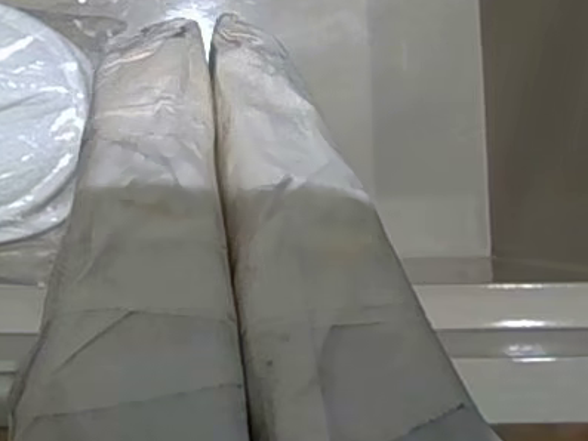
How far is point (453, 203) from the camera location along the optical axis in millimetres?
464

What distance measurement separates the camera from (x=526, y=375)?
0.864ft

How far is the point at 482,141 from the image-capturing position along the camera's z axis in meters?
0.465

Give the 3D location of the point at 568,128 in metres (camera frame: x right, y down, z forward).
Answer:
(0.101, -0.036, 0.379)

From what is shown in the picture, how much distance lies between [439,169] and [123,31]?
16.1cm

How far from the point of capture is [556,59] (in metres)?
0.386

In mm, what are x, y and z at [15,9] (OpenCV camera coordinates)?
(-130, -99, 427)

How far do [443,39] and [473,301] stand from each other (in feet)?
0.632

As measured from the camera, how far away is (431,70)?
46.1 centimetres

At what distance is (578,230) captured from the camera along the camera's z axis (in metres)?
0.377

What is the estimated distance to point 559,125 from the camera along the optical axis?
1.272ft

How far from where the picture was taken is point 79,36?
43.2 centimetres

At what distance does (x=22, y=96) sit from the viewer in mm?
403

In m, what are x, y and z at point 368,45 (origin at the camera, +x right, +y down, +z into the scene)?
(0.034, -0.083, 0.456)
